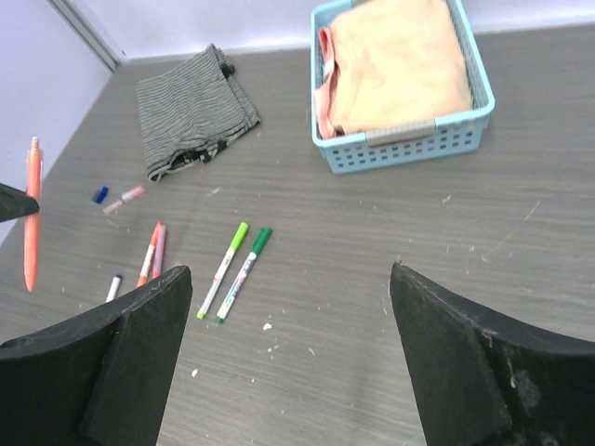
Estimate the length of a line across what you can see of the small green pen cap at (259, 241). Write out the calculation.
Actual size ≈ 3.8 cm
Opposite edges: (254, 252), (268, 228)
Size in pixels = sqrt((268 - 254)^2 + (252 - 228)^2) = 28 px
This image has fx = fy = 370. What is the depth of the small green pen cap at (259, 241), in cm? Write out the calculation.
Distance = focal length * actual size / size in pixels = 370 * 3.8 / 28 = 50.2 cm
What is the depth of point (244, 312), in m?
0.464
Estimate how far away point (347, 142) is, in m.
0.436
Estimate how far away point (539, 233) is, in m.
0.399
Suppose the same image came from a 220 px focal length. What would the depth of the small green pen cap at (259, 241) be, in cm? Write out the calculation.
Distance = focal length * actual size / size in pixels = 220 * 3.8 / 28 = 29.9 cm
